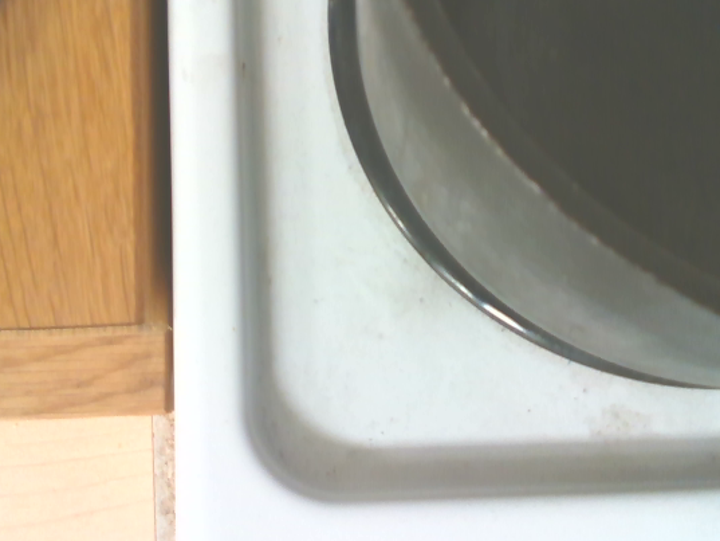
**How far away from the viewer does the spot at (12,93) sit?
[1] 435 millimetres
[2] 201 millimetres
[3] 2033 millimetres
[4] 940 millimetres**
[2]

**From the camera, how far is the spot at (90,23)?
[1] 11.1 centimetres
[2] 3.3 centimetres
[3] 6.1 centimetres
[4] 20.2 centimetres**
[4]

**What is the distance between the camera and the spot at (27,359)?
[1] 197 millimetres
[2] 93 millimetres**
[1]

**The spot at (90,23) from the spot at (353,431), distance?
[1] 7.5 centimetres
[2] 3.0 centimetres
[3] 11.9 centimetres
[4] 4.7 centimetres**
[3]

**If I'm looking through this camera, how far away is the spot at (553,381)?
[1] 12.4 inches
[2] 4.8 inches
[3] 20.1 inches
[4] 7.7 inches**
[4]

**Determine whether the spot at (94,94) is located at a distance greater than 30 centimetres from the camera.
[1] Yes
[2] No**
[2]

